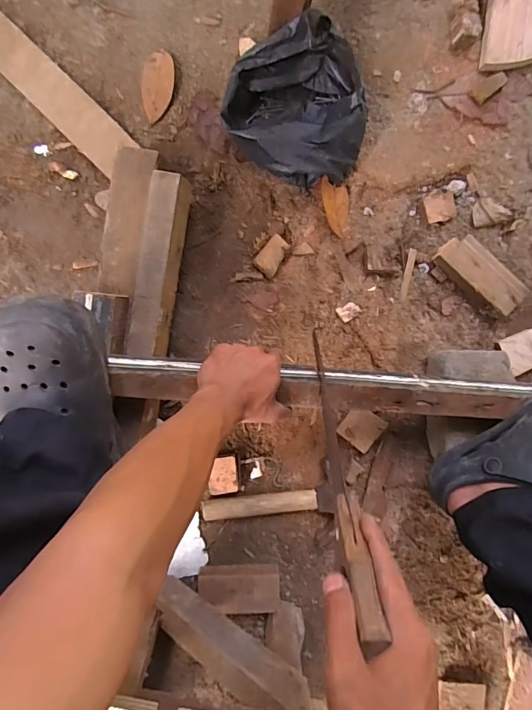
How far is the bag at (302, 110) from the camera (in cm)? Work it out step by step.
Opposite edges: (306, 10), (305, 188)
Physical span: about 25.2 cm
Apparent span = sqrt((306 - 305)^2 + (188 - 10)^2) = 178 px
Focal length: about 420 px
Depth = focal length * physical span / apparent span = 420 * 25.2 / 178 = 59.5 cm
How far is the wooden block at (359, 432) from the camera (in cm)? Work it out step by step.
Opposite edges: (373, 413), (349, 443)
Physical span: about 6.0 cm
Apparent span = sqrt((373 - 349)^2 + (443 - 413)^2) = 38 px
Depth = focal length * physical span / apparent span = 420 * 6.0 / 38 = 66.3 cm
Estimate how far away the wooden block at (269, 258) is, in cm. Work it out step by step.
Opposite edges: (284, 240), (260, 272)
Physical span: about 6.1 cm
Apparent span = sqrt((284 - 260)^2 + (272 - 240)^2) = 40 px
Depth = focal length * physical span / apparent span = 420 * 6.1 / 40 = 64.0 cm
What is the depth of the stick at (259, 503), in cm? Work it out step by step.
Opposite edges: (201, 511), (317, 499)
Physical span: about 17.5 cm
Apparent span = sqrt((317 - 201)^2 + (511 - 499)^2) = 117 px
Depth = focal length * physical span / apparent span = 420 * 17.5 / 117 = 62.8 cm
